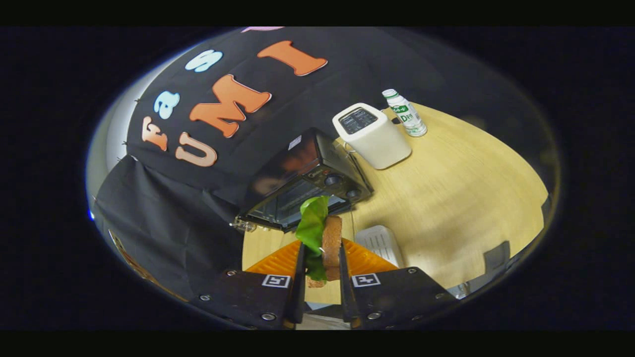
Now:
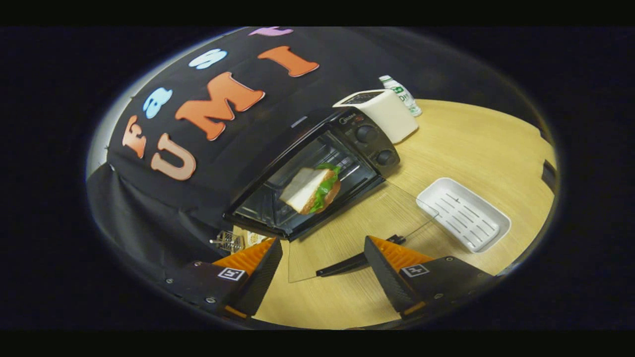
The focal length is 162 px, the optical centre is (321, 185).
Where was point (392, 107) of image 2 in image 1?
[381, 137]
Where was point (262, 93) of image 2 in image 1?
[268, 95]
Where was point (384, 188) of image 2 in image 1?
[353, 210]
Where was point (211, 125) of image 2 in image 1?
[225, 125]
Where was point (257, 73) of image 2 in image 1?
[261, 73]
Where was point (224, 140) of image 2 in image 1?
[240, 137]
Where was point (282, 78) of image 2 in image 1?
[287, 78]
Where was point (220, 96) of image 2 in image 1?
[228, 99]
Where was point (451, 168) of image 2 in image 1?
[410, 216]
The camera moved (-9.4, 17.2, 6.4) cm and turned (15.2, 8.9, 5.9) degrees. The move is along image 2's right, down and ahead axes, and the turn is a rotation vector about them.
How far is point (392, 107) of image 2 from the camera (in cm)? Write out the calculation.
Same point in image 1: (381, 137)
Lens distortion: too large to triangulate
Depth by eye ~ 30.5 cm
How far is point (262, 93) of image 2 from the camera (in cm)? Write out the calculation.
Same point in image 1: (268, 95)
Lens distortion: too large to triangulate
Depth by eye ~ 50.1 cm
